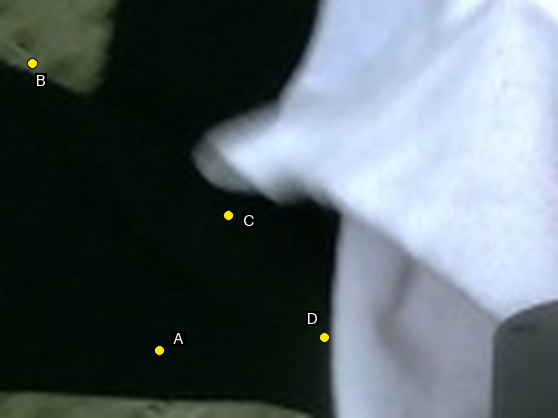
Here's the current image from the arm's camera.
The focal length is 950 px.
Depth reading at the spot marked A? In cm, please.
approximately 24.4cm
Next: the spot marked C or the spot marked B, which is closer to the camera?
the spot marked C
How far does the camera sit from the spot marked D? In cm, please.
approximately 22.5cm
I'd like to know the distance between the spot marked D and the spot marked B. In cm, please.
approximately 10.5cm
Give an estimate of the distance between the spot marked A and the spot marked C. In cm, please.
approximately 4.3cm
